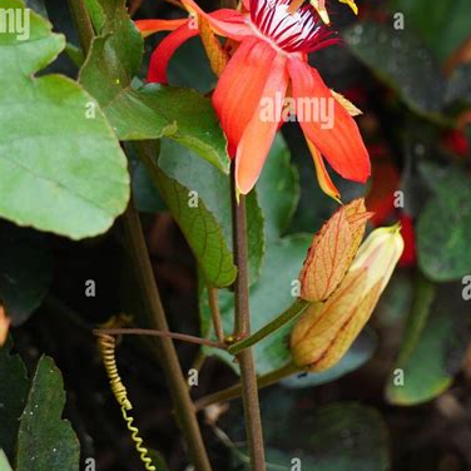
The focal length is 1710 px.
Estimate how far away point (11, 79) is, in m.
0.464
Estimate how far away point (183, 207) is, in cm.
51.8
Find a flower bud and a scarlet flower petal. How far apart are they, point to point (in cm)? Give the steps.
Flower bud: pixel (347, 303), depth ≈ 51.0 cm
Scarlet flower petal: pixel (261, 128), depth ≈ 49.1 cm
Offset in the image plane ≈ 5.8 cm
Depth offset = 51.0 − 49.1 = 1.9 cm
Total distance = √(offset in the image plane² + depth offset²) = √(5.8² + 1.9²) = 6.1 cm
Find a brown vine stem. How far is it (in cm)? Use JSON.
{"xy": [241, 206], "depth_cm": 51.6}
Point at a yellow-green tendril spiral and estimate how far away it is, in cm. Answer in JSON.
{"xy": [138, 440], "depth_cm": 53.4}
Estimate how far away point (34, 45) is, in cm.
46.8
